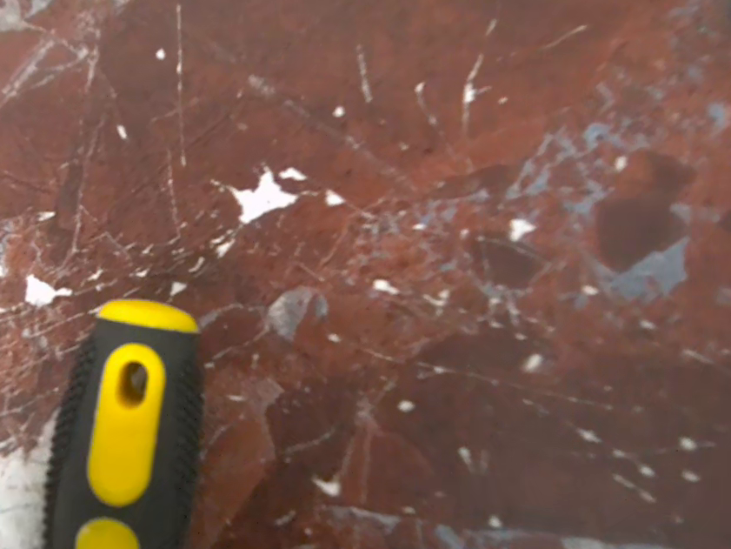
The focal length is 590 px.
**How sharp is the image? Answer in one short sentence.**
The image is somewhat soft and slightly blurry.

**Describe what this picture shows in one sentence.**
A black and yellow tool handle with a hole near its end lies on a worn, reddish-brown surface covered in scratches and white and grey-blue patches.

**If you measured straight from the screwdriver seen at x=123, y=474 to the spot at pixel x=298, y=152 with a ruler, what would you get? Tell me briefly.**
My estimate is 0.070 m.

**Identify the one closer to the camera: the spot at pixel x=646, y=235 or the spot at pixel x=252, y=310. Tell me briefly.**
The spot at pixel x=252, y=310 is closer.

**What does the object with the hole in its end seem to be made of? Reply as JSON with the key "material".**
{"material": "plastic or rubber"}

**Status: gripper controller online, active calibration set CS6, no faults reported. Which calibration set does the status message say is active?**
CS6

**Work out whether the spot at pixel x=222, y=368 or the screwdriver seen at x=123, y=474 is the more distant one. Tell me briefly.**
The spot at pixel x=222, y=368 is the farther one.

